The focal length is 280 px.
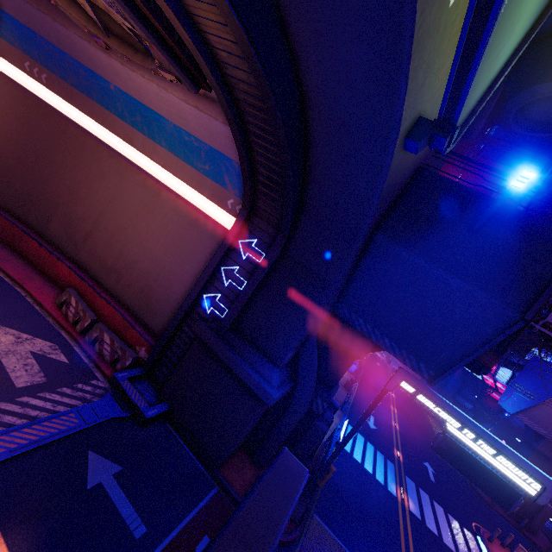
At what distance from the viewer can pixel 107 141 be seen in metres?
15.2

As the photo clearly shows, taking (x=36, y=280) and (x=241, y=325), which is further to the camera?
(x=36, y=280)

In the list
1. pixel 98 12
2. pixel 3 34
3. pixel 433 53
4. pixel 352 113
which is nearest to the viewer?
pixel 433 53

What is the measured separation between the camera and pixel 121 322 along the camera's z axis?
13.6 metres

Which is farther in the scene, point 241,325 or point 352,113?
point 241,325

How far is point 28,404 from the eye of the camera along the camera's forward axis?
882cm

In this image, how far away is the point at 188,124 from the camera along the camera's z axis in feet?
37.3

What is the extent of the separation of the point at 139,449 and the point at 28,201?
49.2 ft

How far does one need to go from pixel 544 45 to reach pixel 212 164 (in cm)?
1206

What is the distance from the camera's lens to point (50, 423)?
8641 mm

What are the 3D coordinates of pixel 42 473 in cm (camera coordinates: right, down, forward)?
(-633, 535, 749)

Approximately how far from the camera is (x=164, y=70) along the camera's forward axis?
7.82 m

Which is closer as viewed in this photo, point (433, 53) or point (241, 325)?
point (433, 53)

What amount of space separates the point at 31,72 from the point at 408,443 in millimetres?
38058

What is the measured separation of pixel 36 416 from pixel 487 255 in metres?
14.8

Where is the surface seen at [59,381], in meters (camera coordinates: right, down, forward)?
(-7.96, 3.88, 10.13)

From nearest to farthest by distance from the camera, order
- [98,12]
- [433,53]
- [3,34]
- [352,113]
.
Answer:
[433,53]
[352,113]
[98,12]
[3,34]

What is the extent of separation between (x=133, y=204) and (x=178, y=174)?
3160mm

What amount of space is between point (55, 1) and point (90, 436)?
44.7 feet

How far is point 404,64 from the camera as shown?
14.1 feet

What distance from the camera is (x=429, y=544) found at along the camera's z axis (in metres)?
14.6

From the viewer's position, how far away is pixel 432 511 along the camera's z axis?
700 inches

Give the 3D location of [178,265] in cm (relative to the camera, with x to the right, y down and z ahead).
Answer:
(-476, -53, 1354)
